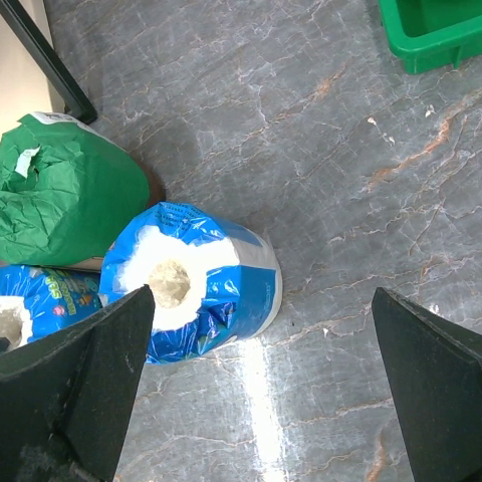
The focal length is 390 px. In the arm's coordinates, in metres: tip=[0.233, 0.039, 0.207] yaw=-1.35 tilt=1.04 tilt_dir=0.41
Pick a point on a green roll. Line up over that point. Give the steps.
Green roll: at (62, 190)
Where the gripper would land: (338, 297)
Error right in the picture ~ -0.180 m
Error up in the picture ~ 0.079 m
Picture right, in the arm's axes = (cos(yaw), sin(yaw)) = (cos(-1.35), sin(-1.35)) = (0.219, -0.976)
Picture up, in the arm's axes = (-sin(yaw), cos(yaw)) = (0.976, 0.219)
Move = error right * picture right + error up * picture up = -0.180 * (0.219, -0.976) + 0.079 * (0.976, 0.219) = (0.038, 0.193) m
New position = tip + move = (0.233, 0.039) + (0.038, 0.193) = (0.271, 0.232) m
Length of the move = sqrt(0.038**2 + 0.193**2) = 0.197 m
Lined up before the move (within 0.02 m)? 0.197 >= 0.02, so no
